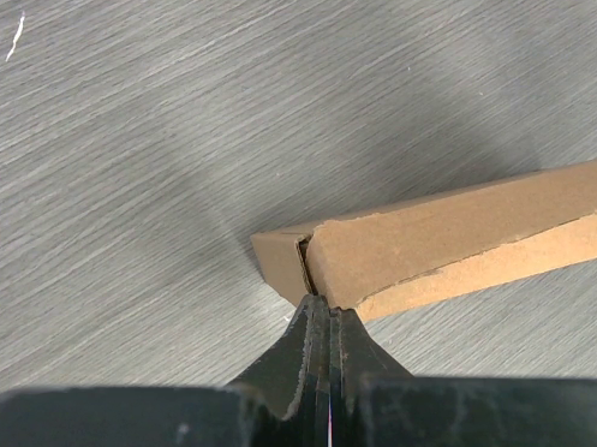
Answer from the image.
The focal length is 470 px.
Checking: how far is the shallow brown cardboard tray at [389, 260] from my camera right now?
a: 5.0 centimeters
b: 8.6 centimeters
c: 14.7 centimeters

c: 14.7 centimeters

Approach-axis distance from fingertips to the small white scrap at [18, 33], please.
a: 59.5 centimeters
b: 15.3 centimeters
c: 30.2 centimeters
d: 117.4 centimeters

b: 15.3 centimeters

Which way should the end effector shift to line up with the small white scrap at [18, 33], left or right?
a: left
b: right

a: left

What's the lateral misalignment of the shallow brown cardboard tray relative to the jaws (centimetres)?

1.9 centimeters to the right

